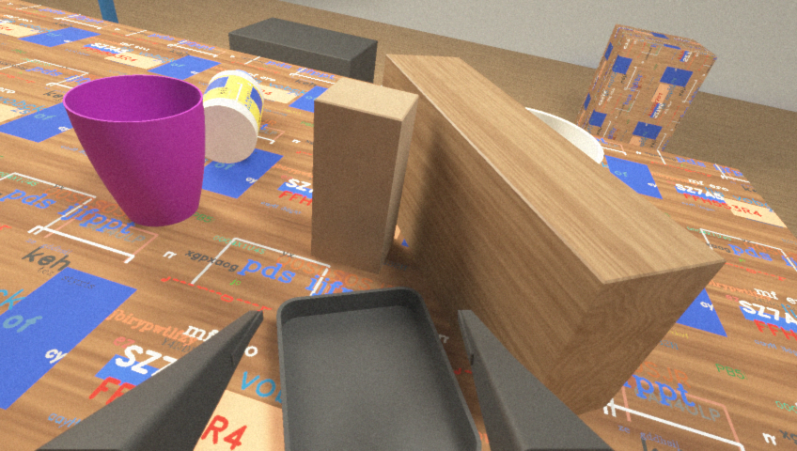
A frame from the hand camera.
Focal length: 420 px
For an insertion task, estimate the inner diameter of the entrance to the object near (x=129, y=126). 0.073 m
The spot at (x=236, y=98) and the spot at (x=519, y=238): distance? 0.283 m
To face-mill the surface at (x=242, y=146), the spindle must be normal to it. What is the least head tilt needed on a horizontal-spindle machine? 0 degrees
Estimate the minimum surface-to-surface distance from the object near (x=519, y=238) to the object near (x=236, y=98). 0.102 m
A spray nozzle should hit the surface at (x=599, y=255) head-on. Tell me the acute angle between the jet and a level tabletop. 90 degrees
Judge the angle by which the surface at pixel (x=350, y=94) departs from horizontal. 0 degrees
